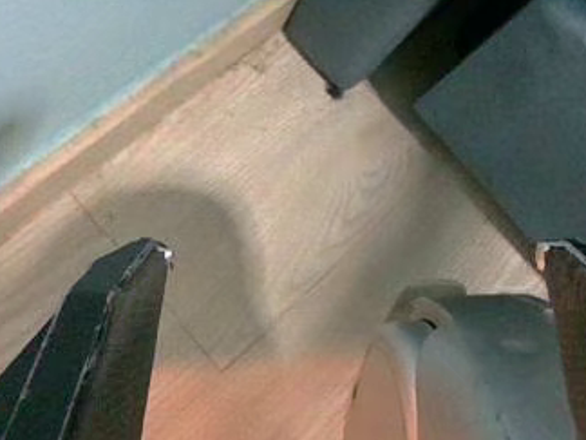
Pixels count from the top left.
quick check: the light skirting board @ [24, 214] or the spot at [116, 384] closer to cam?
spot at [116, 384]

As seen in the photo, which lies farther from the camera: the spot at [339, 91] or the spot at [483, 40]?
spot at [339, 91]

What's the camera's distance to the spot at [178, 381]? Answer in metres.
0.574

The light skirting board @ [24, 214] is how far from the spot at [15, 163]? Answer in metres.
0.068

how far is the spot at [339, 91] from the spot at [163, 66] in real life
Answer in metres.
0.178

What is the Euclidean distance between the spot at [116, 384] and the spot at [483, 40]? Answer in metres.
0.472

